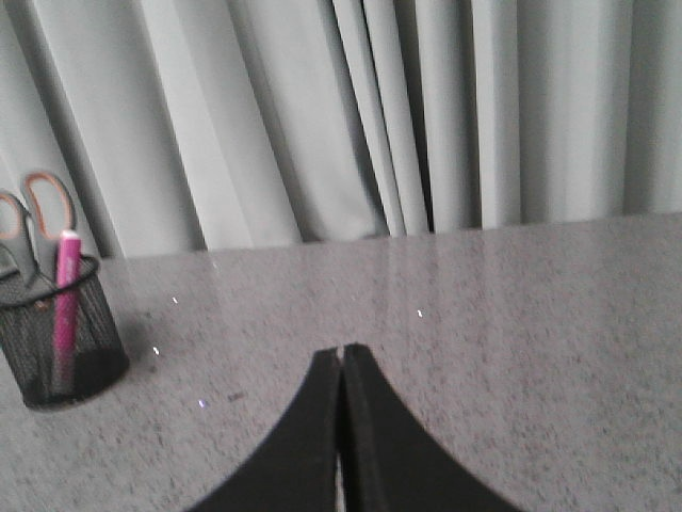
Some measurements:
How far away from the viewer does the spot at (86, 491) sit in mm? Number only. 323
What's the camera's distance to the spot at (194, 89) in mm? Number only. 616
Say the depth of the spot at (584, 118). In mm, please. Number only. 599
